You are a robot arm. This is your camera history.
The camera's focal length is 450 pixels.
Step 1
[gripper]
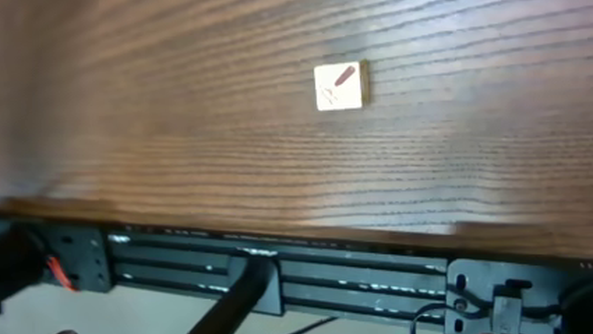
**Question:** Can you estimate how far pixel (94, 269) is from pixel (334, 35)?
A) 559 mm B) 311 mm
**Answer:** B)

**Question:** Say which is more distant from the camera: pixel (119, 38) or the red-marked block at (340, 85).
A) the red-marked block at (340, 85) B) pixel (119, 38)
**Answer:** B)

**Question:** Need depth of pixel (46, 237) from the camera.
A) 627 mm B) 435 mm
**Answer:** B)

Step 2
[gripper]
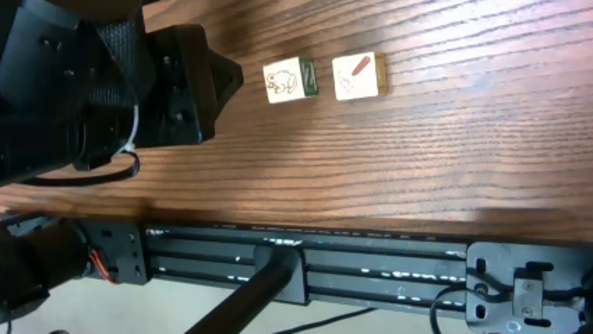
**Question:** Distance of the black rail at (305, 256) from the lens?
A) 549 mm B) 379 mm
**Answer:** B)

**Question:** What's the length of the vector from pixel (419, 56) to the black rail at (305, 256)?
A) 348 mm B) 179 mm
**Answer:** B)

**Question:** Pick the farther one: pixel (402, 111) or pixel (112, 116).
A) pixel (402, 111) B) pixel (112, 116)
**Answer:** A)

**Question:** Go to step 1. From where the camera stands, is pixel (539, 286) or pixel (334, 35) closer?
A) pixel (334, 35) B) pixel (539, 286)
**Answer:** B)

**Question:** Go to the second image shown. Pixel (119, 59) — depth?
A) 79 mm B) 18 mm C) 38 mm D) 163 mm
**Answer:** D)

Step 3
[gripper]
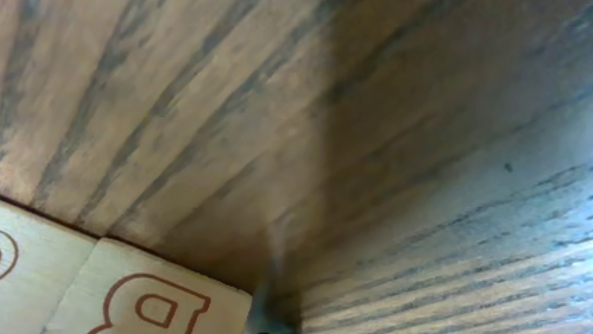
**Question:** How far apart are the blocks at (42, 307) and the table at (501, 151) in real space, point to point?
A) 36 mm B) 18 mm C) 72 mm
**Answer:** C)

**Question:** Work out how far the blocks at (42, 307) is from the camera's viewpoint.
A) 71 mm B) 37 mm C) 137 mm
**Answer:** A)

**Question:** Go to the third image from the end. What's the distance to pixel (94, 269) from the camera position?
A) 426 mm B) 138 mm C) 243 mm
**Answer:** A)

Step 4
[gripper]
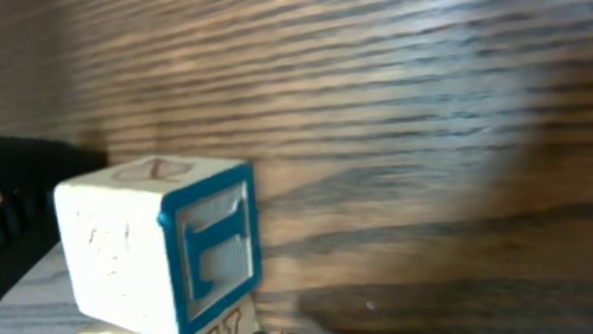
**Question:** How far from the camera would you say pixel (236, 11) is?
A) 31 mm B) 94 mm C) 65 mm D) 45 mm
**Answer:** B)

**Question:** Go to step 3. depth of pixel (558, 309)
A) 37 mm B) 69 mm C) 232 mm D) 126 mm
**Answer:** B)

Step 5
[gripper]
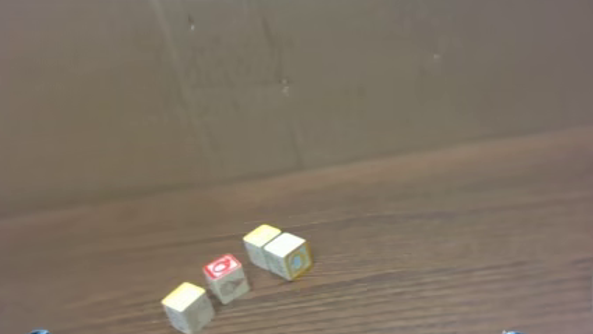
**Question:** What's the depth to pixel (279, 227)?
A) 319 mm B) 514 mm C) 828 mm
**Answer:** B)

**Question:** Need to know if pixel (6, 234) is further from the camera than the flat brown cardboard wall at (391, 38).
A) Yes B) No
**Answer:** A)

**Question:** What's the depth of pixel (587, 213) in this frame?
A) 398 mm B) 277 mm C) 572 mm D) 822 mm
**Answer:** A)

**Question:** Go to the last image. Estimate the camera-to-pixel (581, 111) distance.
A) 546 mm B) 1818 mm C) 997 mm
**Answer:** A)

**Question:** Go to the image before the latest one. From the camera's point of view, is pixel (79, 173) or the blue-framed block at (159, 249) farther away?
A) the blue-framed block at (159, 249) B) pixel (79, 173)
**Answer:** B)

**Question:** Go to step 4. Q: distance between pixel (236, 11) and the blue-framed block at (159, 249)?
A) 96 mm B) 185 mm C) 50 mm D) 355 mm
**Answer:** C)

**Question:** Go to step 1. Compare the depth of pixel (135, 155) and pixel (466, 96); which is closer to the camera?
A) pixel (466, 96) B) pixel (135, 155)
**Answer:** A)

